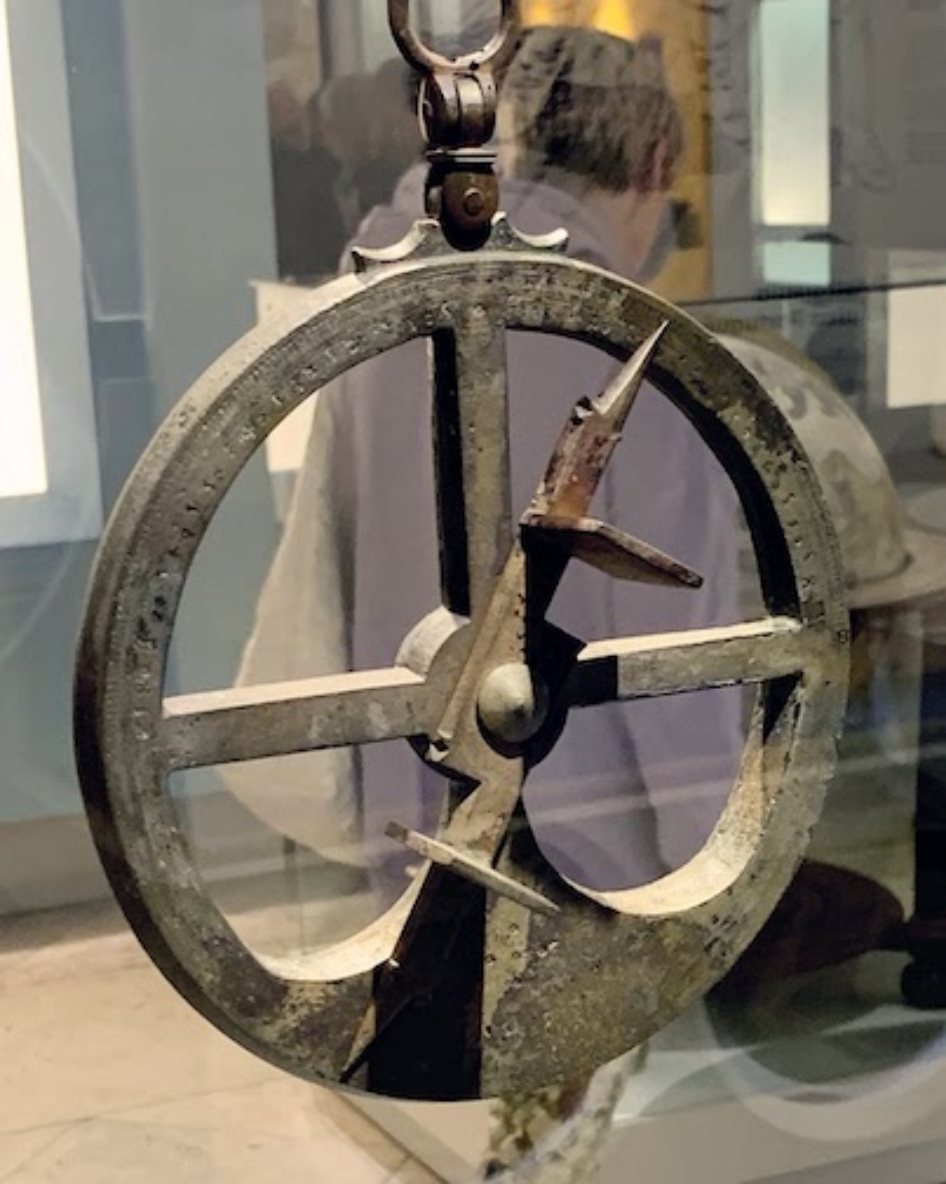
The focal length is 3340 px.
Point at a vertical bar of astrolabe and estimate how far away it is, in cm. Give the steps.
Pixel: (470, 456)
Endpoints: (470, 308), (473, 614)
Size in pixels = sqrt((473 - 470)**2 + (614 - 308)**2) = 306 px
Physical size ~ 7.1 cm
Distance from the camera = focal length * physical size / size in pixels = 3340 * 7.1 / 306 = 77.5 cm
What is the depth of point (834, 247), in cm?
116.5
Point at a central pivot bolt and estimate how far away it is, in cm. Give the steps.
Pixel: (512, 703)
Endpoints: (512, 743), (515, 663)
Size in pixels = sqrt((515 - 512)**2 + (743 - 663)**2) = 80 px
Physical size ~ 1.9 cm
Distance from the camera = focal length * physical size / size in pixels = 3340 * 1.9 / 80 = 79.3 cm
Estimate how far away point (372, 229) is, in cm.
101.3
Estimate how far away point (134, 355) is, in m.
1.04
